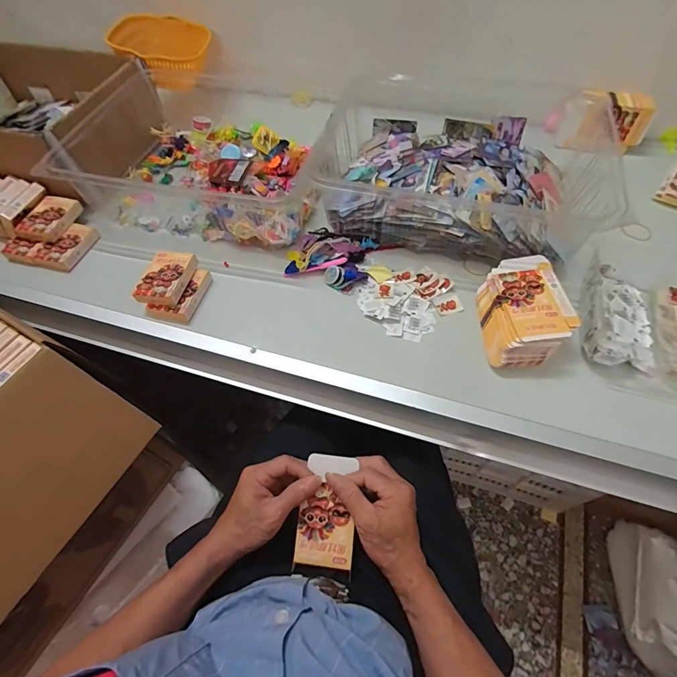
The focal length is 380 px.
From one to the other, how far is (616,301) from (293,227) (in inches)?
19.86

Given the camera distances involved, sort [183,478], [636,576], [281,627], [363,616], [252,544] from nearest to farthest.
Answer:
[281,627], [363,616], [252,544], [183,478], [636,576]

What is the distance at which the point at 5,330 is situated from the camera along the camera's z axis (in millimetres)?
480

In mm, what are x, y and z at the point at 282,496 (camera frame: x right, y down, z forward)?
(-64, 180, 438)

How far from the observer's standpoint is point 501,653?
422mm

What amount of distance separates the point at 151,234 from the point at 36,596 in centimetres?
61.1

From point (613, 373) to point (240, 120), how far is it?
817mm

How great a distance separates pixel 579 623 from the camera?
3.019 feet

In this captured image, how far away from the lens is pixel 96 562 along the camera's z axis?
2.359 feet

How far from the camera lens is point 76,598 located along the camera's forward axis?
70.2 centimetres

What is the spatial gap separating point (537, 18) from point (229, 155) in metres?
0.787

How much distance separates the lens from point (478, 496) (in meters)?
1.061

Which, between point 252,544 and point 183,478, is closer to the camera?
point 252,544

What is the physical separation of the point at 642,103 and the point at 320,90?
637 mm

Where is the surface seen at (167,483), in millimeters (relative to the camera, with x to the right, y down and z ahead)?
(-371, 315, 836)

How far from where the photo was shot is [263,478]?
0.446m

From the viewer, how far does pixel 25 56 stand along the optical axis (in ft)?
2.572

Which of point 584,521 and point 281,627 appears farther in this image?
point 584,521

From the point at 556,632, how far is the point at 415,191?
1048 millimetres

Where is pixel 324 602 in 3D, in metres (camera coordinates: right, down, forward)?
(-0.013, 0.249, 0.363)

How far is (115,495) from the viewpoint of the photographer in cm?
68.3

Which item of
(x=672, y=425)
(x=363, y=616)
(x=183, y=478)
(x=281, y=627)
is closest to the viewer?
(x=281, y=627)

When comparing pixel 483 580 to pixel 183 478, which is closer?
pixel 183 478
